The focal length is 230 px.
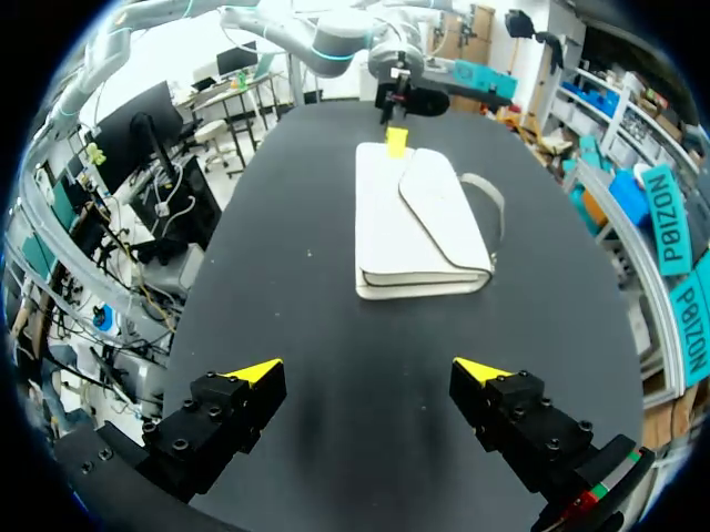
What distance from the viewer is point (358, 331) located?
219mm

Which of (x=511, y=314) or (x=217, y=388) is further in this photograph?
(x=511, y=314)

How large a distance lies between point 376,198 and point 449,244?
8.6 centimetres

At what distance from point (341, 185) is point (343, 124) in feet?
0.867

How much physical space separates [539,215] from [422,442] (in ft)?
1.298

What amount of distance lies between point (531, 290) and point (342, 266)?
9.37 inches

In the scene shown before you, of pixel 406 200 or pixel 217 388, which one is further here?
pixel 406 200

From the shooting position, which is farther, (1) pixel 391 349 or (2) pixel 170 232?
(2) pixel 170 232

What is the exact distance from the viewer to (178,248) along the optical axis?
2.699ft

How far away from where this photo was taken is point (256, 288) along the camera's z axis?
0.242m

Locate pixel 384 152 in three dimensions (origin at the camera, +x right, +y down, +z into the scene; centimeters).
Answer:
(2.2, -16.3, 28.0)

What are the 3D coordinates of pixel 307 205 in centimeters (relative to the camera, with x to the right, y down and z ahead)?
(-8.4, -9.9, 31.3)

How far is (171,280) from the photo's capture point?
76.1 centimetres

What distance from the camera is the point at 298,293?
0.789ft

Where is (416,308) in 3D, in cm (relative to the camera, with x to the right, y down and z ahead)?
(4.9, 3.3, 23.3)

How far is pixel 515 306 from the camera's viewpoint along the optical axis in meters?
0.234

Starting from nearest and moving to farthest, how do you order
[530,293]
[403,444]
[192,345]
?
[403,444]
[192,345]
[530,293]

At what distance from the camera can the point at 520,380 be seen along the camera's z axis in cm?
7.1

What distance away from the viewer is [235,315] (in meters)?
0.224

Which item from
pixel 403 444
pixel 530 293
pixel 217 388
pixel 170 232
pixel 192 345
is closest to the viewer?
pixel 217 388

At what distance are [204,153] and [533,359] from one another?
3.197 m

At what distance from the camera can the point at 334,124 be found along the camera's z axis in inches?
18.85

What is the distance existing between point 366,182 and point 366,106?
507mm
